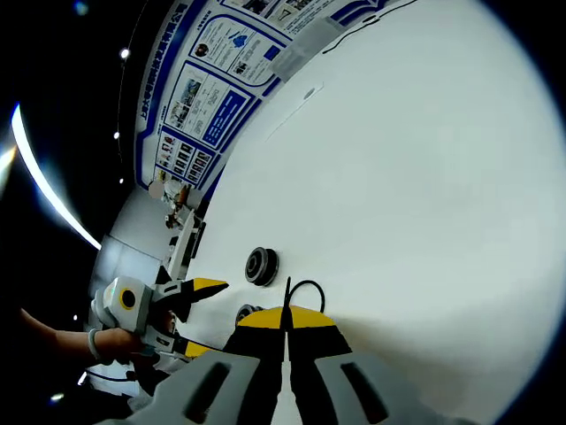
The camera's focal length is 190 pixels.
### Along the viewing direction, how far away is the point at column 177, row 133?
2.34 m.

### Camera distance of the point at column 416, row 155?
Looks like 0.11 m.

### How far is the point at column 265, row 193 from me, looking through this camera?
0.31 m.

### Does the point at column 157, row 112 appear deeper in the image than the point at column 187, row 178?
No.

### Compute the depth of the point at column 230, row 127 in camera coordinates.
Somewhere near 2.31 m.

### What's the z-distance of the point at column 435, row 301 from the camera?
Somewhere near 0.07 m.

